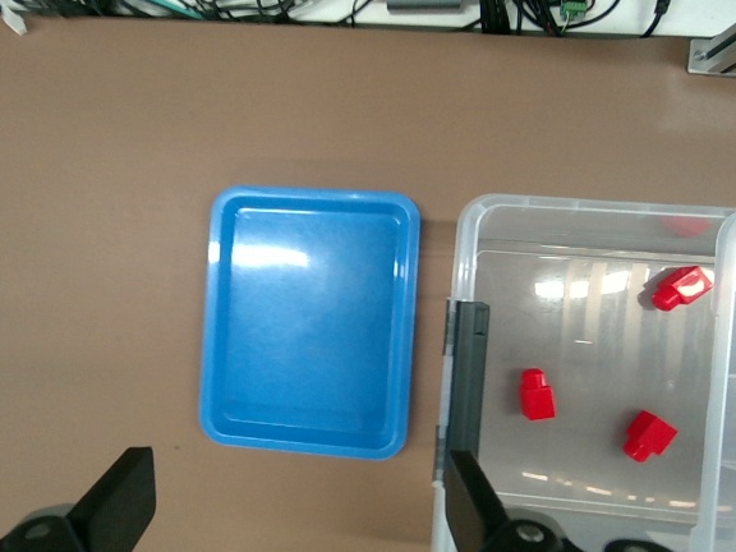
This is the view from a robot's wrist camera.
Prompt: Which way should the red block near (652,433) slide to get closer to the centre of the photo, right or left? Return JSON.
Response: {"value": "left"}

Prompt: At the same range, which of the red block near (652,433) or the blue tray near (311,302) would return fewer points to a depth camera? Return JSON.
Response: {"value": "the red block"}

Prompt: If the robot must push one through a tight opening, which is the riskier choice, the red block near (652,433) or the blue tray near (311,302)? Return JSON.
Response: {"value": "the blue tray"}

